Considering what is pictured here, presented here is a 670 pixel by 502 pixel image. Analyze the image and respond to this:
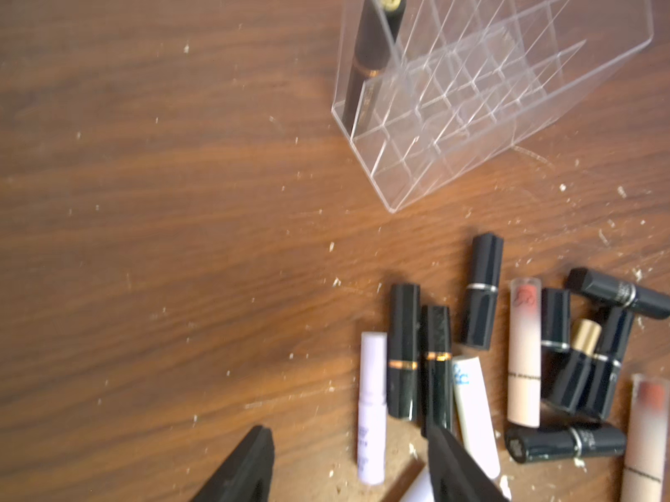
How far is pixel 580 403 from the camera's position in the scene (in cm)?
18.3

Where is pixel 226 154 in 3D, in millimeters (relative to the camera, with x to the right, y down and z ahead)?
(-77, -63, 211)

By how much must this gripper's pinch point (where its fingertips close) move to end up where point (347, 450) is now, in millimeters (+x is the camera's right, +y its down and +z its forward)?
(4, 62, 82)

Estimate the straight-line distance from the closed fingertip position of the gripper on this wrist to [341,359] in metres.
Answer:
0.095

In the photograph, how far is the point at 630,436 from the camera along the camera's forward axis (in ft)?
0.605

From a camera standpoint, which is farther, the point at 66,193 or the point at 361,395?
the point at 66,193

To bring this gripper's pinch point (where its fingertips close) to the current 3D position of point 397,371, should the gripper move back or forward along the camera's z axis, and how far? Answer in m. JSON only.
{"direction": "forward", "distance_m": 0.079}

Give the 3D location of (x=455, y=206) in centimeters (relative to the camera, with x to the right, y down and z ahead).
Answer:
(9.5, -3.1, 22.0)

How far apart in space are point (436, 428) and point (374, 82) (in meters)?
0.162

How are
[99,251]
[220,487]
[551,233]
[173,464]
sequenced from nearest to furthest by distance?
[220,487]
[173,464]
[99,251]
[551,233]

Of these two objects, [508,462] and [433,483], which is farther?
[508,462]

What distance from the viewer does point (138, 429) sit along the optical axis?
165mm

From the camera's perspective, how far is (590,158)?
9.72 inches

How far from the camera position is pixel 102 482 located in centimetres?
15.7

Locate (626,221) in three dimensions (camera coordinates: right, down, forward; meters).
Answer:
(0.253, -0.024, 0.236)

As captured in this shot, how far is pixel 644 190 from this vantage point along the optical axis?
0.246m

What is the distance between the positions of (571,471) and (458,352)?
0.369 feet

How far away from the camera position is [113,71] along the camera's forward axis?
0.218 m

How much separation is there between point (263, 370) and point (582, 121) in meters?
0.335

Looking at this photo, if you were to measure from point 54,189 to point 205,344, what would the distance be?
13.5 centimetres

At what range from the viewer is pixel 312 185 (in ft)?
0.693

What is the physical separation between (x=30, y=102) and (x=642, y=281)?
47.5cm

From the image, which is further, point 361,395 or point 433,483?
point 361,395

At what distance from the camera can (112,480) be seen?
0.518 feet

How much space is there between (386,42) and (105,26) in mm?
216

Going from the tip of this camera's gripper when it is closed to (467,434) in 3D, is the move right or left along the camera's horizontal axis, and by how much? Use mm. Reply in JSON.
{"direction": "right", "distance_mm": 81}

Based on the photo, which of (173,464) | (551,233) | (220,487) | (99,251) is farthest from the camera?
(551,233)
